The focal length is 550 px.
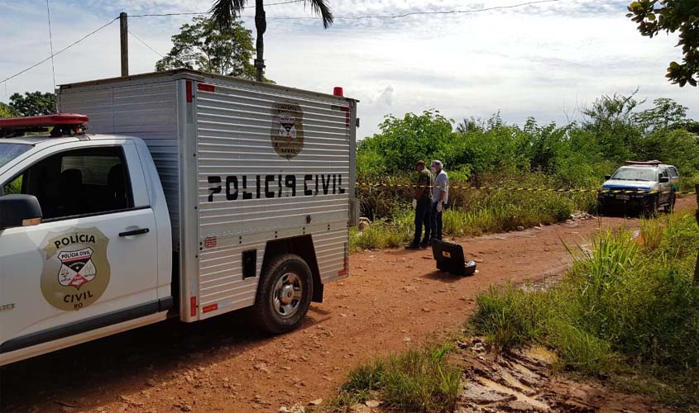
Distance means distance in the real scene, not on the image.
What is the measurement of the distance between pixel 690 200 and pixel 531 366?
24306 mm

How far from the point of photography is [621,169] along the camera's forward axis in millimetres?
18672

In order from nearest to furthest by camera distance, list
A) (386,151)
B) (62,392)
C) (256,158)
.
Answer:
(62,392), (256,158), (386,151)

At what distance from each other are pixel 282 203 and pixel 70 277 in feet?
7.41

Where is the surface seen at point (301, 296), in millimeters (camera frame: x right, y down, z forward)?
(-523, 988, 6031)

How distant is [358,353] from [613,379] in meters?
2.31

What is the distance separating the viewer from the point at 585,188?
790 inches

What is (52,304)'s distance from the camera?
3.84 meters

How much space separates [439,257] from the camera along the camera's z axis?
354 inches

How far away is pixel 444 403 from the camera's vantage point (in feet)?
13.6

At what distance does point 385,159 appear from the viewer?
1611 centimetres

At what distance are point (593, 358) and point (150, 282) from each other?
3.94m

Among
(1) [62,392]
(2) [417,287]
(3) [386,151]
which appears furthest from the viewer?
(3) [386,151]

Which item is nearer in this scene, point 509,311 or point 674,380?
point 674,380

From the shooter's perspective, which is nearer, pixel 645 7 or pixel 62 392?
pixel 62 392

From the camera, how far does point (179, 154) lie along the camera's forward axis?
15.4 feet

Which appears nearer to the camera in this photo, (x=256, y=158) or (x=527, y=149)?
(x=256, y=158)

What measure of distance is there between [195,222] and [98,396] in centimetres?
156

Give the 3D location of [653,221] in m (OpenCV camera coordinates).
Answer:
(5.28, 0.27, 9.59)

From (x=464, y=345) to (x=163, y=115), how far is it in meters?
3.59

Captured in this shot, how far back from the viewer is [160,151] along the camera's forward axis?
4836 millimetres

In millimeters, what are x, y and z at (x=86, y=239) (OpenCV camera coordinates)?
(-1917, 238, 4031)

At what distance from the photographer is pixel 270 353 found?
17.6 ft
